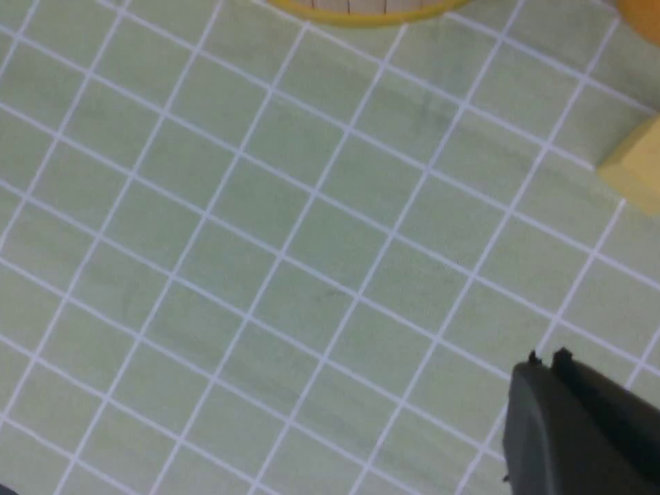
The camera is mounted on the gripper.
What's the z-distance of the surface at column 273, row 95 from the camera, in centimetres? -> 35.2
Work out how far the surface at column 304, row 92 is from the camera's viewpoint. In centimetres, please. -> 35.1
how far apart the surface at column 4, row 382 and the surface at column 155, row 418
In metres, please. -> 0.093
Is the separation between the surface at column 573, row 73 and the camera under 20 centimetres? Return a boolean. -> false
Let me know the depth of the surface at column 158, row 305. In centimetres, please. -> 35.2
